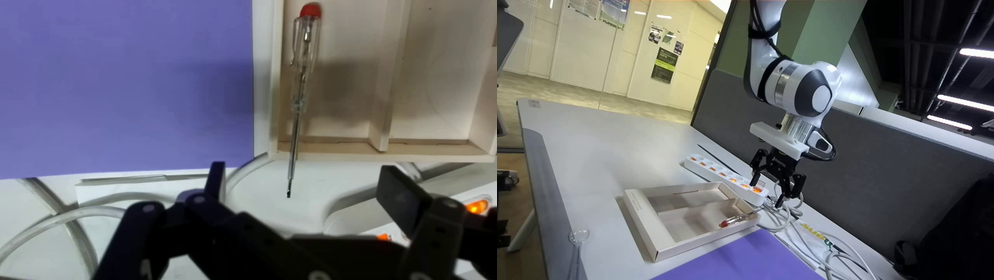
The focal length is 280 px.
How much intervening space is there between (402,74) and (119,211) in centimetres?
25.4

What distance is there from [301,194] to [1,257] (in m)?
0.290

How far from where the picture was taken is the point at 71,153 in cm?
24.2

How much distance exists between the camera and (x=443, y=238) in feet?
0.287

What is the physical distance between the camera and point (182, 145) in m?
0.245

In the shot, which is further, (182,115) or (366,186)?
(366,186)

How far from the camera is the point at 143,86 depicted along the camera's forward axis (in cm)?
22.8

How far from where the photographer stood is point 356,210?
0.250 metres

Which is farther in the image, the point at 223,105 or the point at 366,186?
the point at 366,186

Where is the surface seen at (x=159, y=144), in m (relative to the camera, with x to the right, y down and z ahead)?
(-0.077, 0.003, 0.243)

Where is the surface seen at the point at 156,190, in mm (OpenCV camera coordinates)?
(-83, 44, 252)

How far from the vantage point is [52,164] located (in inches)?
9.60

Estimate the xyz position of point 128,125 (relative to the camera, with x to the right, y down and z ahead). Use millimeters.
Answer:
(-102, -13, 237)

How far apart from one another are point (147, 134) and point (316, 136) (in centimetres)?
14.3

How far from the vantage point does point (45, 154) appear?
241mm

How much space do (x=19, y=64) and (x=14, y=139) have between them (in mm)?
63

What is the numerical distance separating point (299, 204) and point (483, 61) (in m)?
0.190

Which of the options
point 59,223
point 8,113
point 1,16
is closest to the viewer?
point 1,16

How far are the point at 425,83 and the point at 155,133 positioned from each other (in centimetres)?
22.6

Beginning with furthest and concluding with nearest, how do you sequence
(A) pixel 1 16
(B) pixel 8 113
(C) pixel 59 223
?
1. (C) pixel 59 223
2. (B) pixel 8 113
3. (A) pixel 1 16

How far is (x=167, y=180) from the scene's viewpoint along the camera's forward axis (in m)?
0.250

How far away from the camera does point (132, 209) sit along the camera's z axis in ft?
0.349

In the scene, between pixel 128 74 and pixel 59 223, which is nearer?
pixel 128 74
